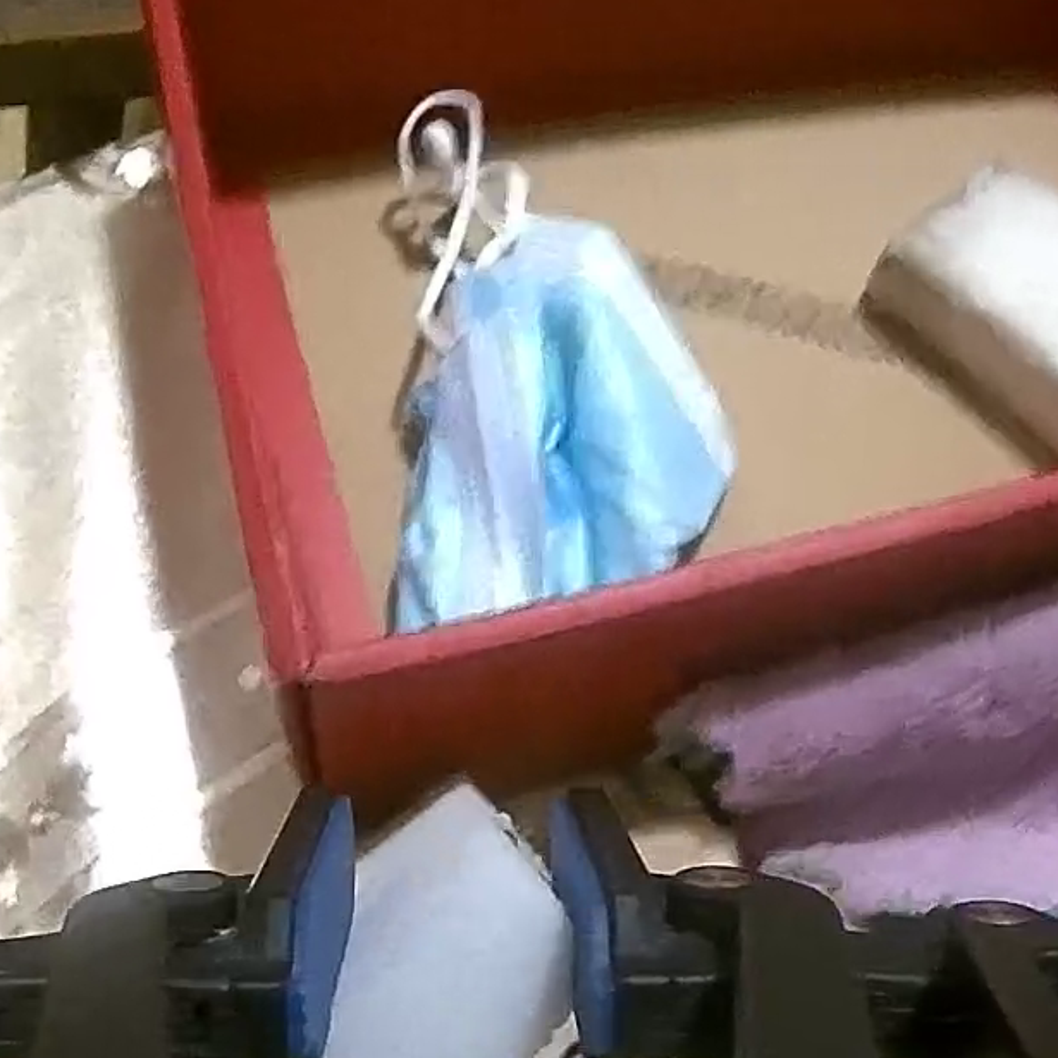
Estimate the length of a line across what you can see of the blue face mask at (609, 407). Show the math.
Physical size: about 6.8 cm
Endpoints: (402, 395), (725, 415)
Apparent size = sqrt((725 - 402)^2 + (415 - 395)^2) = 324 px
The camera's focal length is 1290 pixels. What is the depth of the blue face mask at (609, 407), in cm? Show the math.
Depth = focal length * physical size / apparent size = 1290 * 6.8 / 324 = 27.1 cm
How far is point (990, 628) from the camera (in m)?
0.213
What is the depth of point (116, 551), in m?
0.264
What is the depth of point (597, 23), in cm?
31.3
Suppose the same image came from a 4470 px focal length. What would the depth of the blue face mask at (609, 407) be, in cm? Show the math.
Depth = focal length * physical size / apparent size = 4470 * 6.8 / 324 = 93.8 cm
